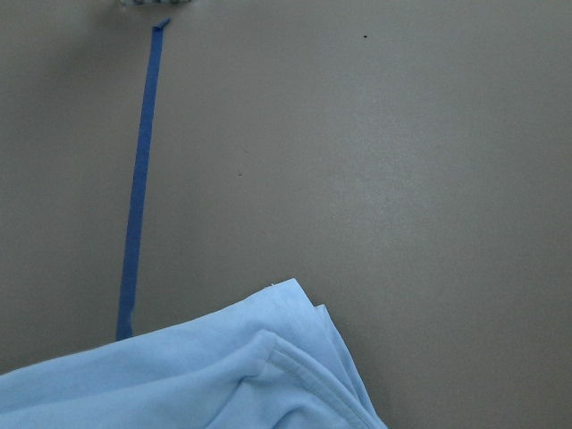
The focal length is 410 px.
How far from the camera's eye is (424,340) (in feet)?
0.839

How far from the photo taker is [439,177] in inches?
12.05

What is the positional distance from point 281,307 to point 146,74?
0.762ft

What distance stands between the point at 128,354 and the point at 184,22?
0.954ft

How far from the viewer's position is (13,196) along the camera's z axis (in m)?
0.302

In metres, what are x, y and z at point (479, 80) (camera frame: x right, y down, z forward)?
(0.161, -0.111, 0.346)

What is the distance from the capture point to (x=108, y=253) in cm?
28.2

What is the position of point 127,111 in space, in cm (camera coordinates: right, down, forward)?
(-13.0, -8.3, 33.6)

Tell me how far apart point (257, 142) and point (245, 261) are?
97 mm

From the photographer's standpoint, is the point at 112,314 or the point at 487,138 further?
the point at 487,138

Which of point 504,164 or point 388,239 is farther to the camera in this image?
point 504,164

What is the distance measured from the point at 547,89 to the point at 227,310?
0.312 m

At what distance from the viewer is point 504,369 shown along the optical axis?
0.813ft

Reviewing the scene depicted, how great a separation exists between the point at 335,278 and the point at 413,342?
0.202 ft

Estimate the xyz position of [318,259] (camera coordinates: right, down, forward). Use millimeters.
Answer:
(21, 31, 280)

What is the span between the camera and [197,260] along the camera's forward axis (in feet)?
0.918

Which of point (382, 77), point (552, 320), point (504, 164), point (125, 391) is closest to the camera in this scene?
point (125, 391)

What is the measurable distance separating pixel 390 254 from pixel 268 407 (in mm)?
124

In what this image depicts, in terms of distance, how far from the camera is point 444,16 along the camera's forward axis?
380 millimetres

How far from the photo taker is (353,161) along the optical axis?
0.313 m

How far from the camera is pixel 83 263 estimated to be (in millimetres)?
280

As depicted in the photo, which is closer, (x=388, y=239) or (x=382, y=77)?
(x=388, y=239)

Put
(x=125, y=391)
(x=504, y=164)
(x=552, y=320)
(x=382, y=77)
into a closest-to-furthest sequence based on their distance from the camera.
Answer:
(x=125, y=391) < (x=552, y=320) < (x=504, y=164) < (x=382, y=77)
